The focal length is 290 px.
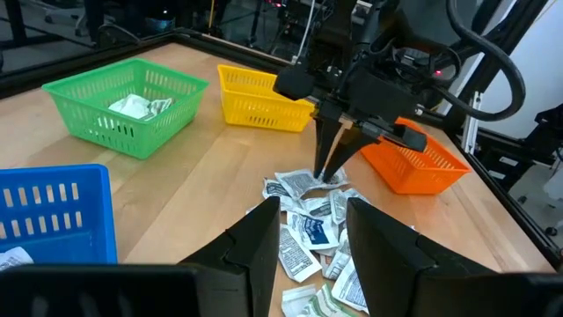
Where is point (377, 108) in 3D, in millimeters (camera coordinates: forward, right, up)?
(262, 87, 49)

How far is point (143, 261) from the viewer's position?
0.214 metres

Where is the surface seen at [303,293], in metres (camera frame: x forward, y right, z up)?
(0.223, 0.016, -0.103)

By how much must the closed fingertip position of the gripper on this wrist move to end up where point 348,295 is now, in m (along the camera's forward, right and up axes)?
(0.116, 0.042, -0.087)

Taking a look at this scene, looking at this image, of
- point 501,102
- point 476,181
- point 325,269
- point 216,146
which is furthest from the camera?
point 501,102

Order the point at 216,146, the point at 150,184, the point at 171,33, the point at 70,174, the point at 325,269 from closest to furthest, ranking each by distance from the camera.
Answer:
the point at 70,174
the point at 325,269
the point at 150,184
the point at 216,146
the point at 171,33

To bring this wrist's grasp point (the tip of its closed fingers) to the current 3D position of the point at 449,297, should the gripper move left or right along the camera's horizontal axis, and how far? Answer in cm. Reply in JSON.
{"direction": "right", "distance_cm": 1.8}

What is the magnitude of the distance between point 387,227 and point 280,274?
0.585ft

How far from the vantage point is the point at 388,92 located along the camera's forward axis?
252mm

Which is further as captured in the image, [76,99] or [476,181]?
[476,181]

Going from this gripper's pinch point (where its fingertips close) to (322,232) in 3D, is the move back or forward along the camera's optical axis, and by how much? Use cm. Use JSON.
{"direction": "forward", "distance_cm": 17.0}

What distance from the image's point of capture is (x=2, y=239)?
0.192m

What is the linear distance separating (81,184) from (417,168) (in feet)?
1.180

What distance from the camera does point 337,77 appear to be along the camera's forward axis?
294 millimetres

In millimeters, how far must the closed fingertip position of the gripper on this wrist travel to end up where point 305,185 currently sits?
238

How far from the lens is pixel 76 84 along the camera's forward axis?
0.995 feet

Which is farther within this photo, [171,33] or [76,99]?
[171,33]

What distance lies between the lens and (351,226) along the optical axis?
0.096 meters

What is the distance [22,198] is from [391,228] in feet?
0.797

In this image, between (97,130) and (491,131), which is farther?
(491,131)

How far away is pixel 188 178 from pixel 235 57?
0.489m

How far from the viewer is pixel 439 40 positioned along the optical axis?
223mm

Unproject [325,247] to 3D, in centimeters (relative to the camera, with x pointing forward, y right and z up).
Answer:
(26.2, 3.8, -7.9)

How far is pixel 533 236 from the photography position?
0.417m

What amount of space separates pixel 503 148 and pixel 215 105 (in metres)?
0.712

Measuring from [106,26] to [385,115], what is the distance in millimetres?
552

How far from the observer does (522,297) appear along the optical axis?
34 mm
